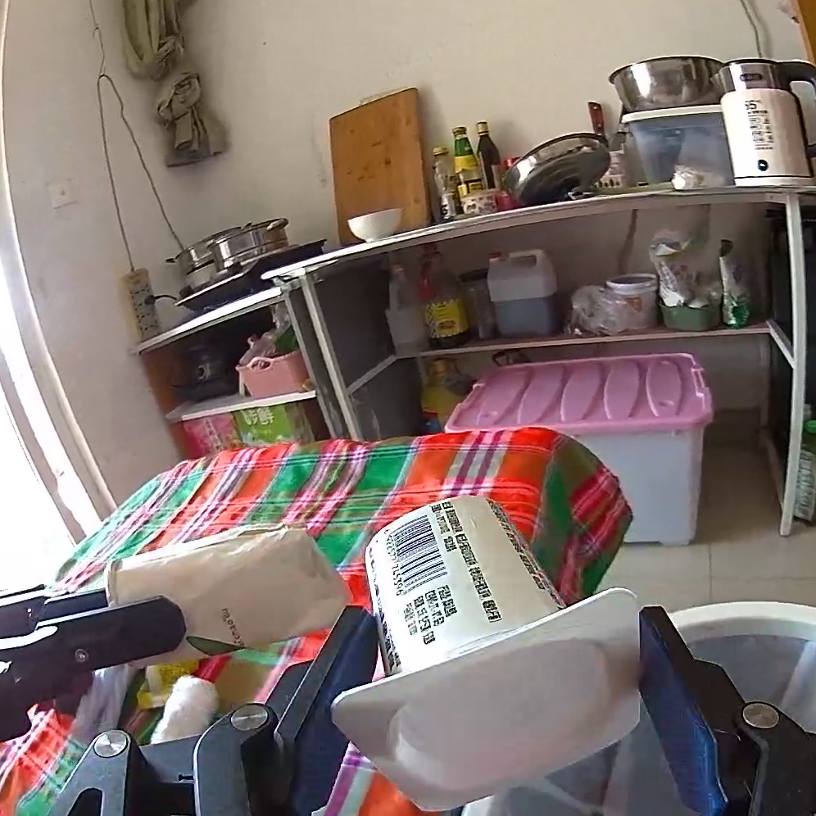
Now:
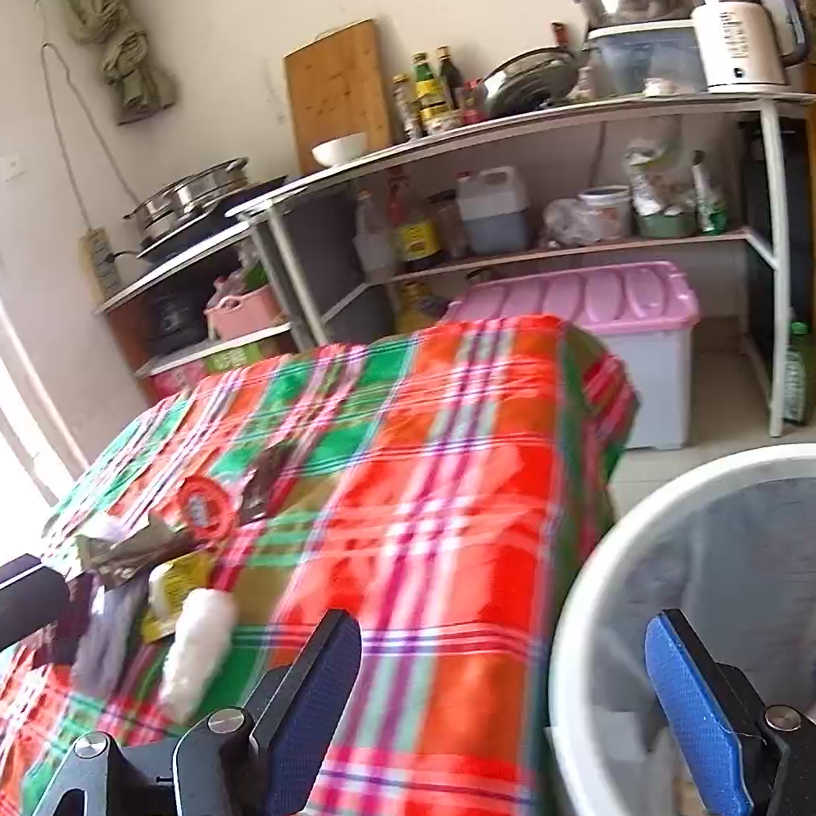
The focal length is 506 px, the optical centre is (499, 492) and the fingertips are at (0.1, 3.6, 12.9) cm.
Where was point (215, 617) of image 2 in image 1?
[198, 702]
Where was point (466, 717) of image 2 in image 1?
out of view
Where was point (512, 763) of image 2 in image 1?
out of view
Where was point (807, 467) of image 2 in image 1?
[754, 625]
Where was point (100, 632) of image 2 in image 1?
[100, 694]
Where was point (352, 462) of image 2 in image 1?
[338, 572]
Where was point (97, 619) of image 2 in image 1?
[98, 683]
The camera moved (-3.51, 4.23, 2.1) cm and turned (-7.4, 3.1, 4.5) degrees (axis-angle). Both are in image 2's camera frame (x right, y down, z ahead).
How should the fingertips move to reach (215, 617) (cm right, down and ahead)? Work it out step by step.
In image 1: (198, 702)
Lens distortion: too large to triangulate
Depth by eye ≈ 21.9 cm
Right of the camera ≈ -14.2 cm
Down from the camera ≈ 6.3 cm
Offset = (right, down, depth) − fingertips = (-14.2, 6.3, 21.9) − (0.1, 3.6, 12.9) = (-14.3, 2.7, 9.0) cm
Between the fingers? no
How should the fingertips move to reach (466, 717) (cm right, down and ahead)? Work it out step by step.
In image 1: out of view, so can't triangulate
Depth by eye ≈ 17.3 cm
Right of the camera ≈ -1.2 cm
Down from the camera ≈ 8.3 cm
Offset = (right, down, depth) − fingertips = (-1.2, 8.3, 17.3) − (0.1, 3.6, 12.9) = (-1.3, 4.7, 4.4) cm
Between the fingers? no
